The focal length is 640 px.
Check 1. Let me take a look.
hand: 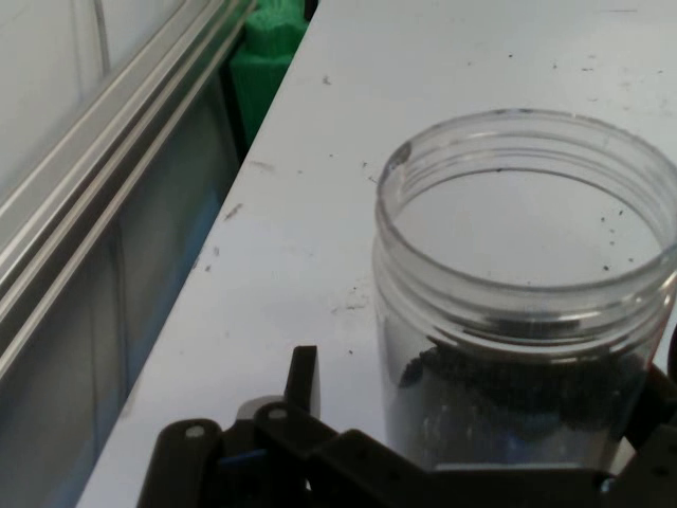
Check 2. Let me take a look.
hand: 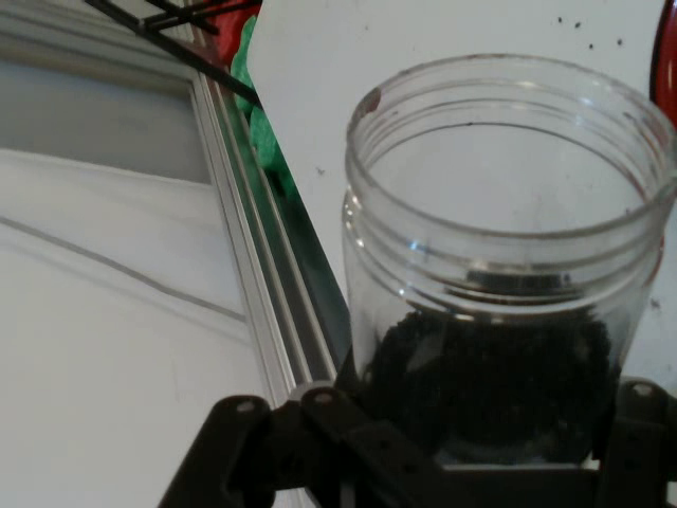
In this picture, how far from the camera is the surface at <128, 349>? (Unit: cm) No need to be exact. about 65 centimetres
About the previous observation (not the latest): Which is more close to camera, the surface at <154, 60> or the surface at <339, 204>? the surface at <339, 204>
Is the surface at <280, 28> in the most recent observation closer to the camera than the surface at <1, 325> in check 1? no
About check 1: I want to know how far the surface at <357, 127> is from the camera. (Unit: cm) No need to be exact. about 49 centimetres
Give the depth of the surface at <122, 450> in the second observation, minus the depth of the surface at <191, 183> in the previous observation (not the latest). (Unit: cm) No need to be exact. -29 centimetres
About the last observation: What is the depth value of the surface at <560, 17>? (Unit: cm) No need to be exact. about 34 centimetres
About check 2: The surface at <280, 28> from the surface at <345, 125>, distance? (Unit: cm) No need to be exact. about 22 centimetres
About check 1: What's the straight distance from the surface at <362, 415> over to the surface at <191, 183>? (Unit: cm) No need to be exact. about 62 centimetres
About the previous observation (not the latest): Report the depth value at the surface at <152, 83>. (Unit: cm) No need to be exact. about 60 centimetres
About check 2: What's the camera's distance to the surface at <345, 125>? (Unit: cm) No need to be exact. about 53 centimetres
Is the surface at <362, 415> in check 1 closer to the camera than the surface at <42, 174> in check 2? yes
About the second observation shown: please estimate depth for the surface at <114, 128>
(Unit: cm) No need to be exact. about 91 centimetres
